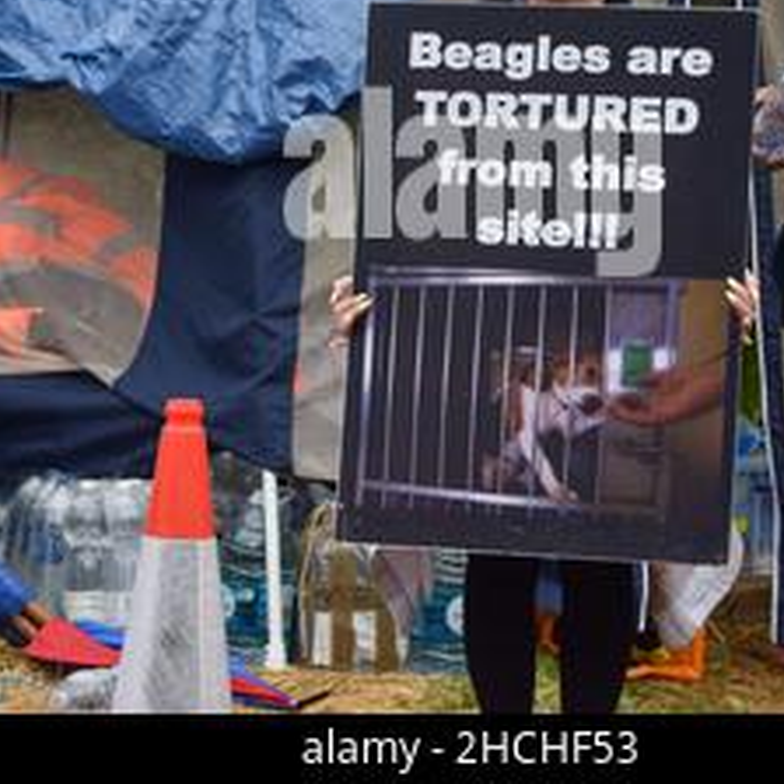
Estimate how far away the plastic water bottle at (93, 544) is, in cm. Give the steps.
Edges: (101, 481), (92, 620)
Actual size ~ 36.8 cm
Size in the image = sqrt((101 - 92)**2 + (620 - 481)**2) = 139 px
Focal length ~ 2820 px
Depth = focal length * actual size / size in the image = 2820 * 36.8 / 139 = 746.6 cm
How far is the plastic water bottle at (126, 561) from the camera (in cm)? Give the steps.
Edges: (130, 479), (107, 621)
Actual size ~ 38.4 cm
Size in the image = sqrt((130 - 107)**2 + (621 - 479)**2) = 144 px
Depth = focal length * actual size / size in the image = 2820 * 38.4 / 144 = 752.0 cm
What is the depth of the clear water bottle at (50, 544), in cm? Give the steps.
Edges: (52, 474), (55, 613)
Actual size ~ 36.9 cm
Size in the image = sqrt((55 - 52)**2 + (613 - 474)**2) = 139 px
Depth = focal length * actual size / size in the image = 2820 * 36.9 / 139 = 748.6 cm
